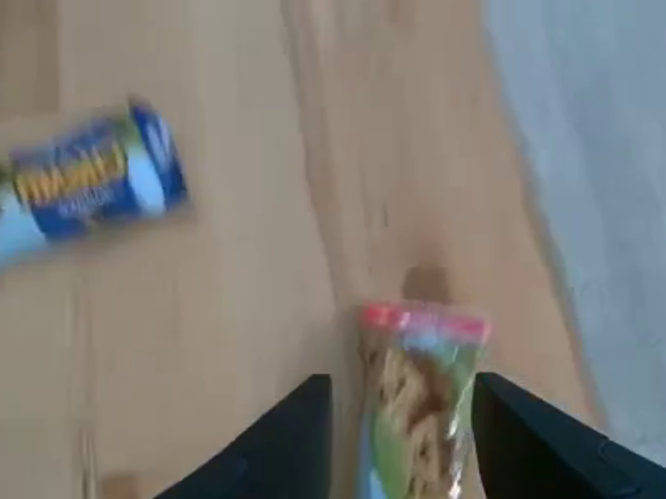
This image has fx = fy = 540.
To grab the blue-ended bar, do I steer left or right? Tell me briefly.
That's left.
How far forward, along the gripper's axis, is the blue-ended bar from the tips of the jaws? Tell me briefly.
Around 0.076 meters forward.
